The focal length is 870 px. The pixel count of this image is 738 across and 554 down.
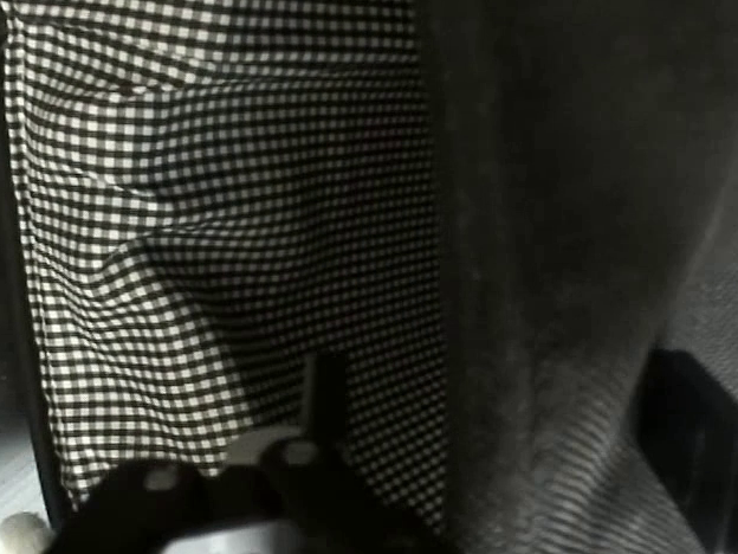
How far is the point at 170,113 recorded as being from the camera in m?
0.308

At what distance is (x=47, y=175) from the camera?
337 millimetres

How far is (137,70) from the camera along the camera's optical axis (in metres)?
0.312

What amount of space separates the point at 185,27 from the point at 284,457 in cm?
21.6

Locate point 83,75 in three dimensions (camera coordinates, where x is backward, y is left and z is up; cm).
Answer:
(-32.6, 10.8, 7.6)

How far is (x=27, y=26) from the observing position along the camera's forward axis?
33.5 centimetres

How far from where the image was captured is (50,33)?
330 millimetres

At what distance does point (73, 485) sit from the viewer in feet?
1.113

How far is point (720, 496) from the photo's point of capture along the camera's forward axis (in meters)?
0.136

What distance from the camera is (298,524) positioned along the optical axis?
0.104 m

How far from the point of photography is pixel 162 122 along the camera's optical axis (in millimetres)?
308

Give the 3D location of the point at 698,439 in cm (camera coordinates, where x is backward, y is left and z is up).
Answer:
(-14.2, -5.3, -2.6)

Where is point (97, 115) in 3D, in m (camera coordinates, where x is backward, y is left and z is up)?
(-0.317, 0.100, 0.059)

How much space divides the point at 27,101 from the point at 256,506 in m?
0.276
